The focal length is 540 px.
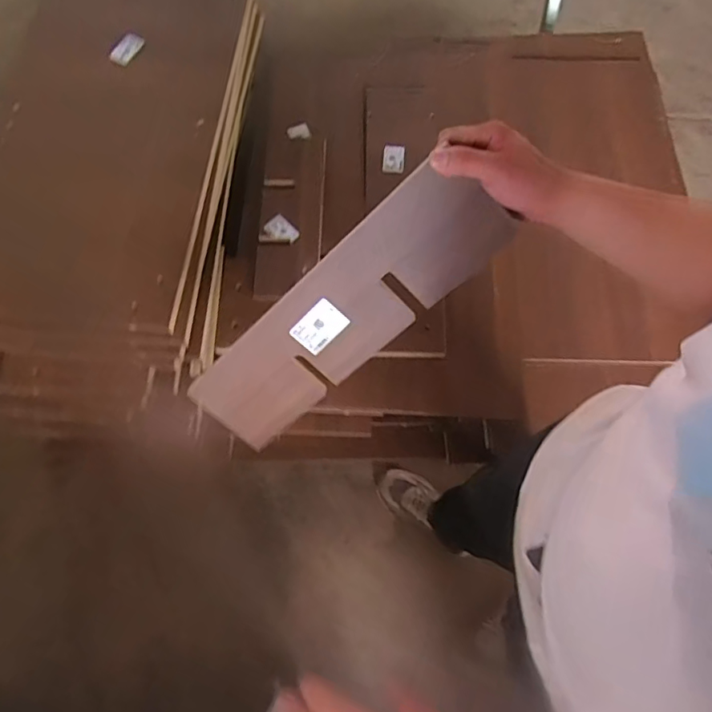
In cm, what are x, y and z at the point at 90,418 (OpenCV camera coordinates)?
(-47.0, 11.1, 95.5)

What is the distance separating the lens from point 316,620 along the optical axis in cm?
130.1

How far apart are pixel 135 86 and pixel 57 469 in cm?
95.2

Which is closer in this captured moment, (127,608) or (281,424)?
(281,424)

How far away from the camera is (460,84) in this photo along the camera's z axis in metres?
1.164

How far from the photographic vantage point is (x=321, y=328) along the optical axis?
60.3 centimetres

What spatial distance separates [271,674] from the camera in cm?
126.9

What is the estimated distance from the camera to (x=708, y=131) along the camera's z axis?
1.866 meters

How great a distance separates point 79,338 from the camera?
839 mm

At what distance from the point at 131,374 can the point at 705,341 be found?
78.8cm

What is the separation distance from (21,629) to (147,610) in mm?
302

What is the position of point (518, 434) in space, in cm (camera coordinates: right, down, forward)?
(29.3, 14.1, 97.4)

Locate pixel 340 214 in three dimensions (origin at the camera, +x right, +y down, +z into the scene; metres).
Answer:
(-0.029, -0.263, 1.003)

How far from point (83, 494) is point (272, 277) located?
827mm

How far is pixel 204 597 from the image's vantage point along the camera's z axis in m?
1.341

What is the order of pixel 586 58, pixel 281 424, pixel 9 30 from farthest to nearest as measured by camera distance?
pixel 9 30, pixel 586 58, pixel 281 424

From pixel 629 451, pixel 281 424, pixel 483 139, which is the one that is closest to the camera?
pixel 629 451

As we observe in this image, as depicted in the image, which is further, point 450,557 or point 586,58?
point 450,557

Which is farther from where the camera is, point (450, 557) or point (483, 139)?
point (450, 557)

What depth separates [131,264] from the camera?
32.80 inches

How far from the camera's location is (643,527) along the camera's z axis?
0.303 m

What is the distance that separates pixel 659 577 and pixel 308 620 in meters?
1.181

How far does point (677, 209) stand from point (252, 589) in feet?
4.056
